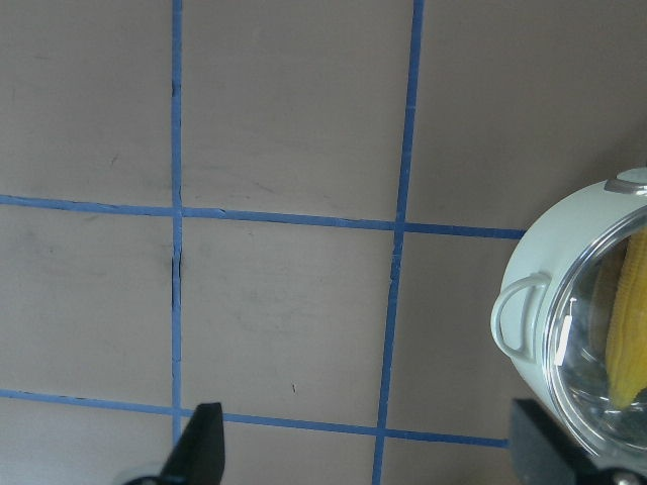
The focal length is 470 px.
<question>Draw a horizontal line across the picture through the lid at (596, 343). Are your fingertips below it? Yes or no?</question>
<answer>yes</answer>
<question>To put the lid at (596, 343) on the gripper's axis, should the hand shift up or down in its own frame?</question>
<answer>down</answer>
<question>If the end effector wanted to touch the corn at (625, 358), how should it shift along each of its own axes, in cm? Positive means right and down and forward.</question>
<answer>(+25.9, +7.4, +25.6)</answer>
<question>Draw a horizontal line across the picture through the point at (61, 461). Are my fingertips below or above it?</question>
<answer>above</answer>
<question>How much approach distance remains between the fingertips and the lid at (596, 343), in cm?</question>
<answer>27.5</answer>
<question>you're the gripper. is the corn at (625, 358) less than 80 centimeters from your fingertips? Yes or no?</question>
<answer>yes</answer>
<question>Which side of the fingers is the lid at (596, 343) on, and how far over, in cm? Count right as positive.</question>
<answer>+24.3</answer>
